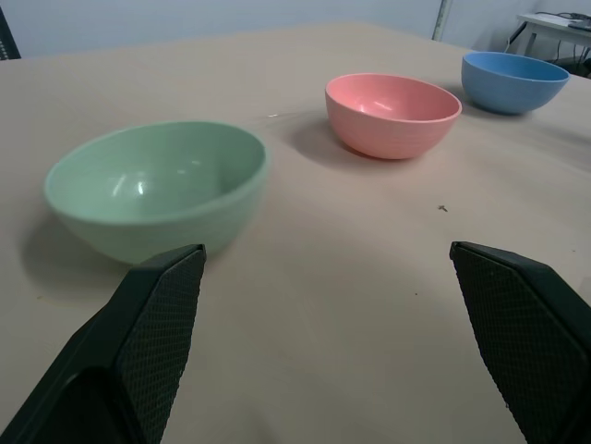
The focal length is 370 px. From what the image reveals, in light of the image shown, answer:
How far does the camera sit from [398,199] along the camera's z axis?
0.981 ft

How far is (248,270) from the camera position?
0.23 meters

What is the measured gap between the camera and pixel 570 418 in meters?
0.06

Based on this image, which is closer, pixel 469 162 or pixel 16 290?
pixel 16 290

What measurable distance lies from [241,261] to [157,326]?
164 mm

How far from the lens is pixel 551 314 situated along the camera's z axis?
0.209 ft

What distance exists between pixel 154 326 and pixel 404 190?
0.27m

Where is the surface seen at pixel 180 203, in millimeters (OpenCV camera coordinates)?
(-83, -14, 261)

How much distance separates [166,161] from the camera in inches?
10.65

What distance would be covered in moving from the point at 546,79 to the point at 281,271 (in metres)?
0.47

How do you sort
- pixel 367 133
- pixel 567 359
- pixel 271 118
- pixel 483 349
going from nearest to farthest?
pixel 567 359
pixel 483 349
pixel 367 133
pixel 271 118

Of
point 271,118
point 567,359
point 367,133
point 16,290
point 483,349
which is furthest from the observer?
point 271,118

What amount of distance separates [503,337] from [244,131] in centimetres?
20.8

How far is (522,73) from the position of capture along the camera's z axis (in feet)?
1.62

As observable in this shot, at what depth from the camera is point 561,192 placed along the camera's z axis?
1.061 feet

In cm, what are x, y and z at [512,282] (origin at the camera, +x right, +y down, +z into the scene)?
(4.4, 1.2, 7.4)

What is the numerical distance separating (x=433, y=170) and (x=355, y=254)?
0.15 metres

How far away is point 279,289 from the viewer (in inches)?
8.48

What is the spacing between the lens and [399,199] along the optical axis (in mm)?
299

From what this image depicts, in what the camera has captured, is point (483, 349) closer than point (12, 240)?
Yes

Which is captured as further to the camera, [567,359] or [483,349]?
[483,349]

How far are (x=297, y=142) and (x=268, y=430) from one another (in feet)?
0.90

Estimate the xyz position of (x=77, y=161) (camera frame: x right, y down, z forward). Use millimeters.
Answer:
(-140, -40, 231)
